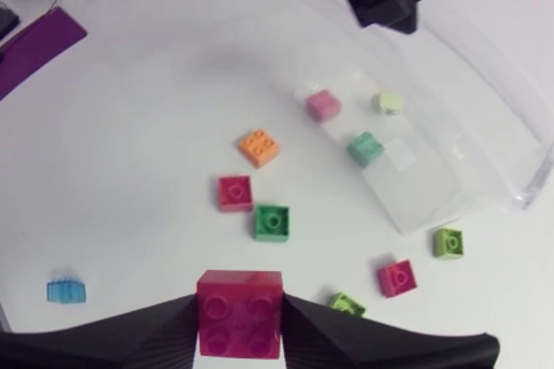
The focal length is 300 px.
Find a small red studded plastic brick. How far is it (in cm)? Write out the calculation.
Location: (236, 189)
Edge pixels: (218, 193), (251, 193)
Apparent size = 251 - 218 = 33 px
Real size ~ 3.3 cm
Depth = focal length * real size / apparent size = 300 * 3.3 / 33 = 30.0 cm
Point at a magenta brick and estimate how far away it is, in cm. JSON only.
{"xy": [238, 295], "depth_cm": 9.8}
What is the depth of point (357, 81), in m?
0.23
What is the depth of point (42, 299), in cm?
27.9
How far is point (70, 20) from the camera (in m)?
0.45
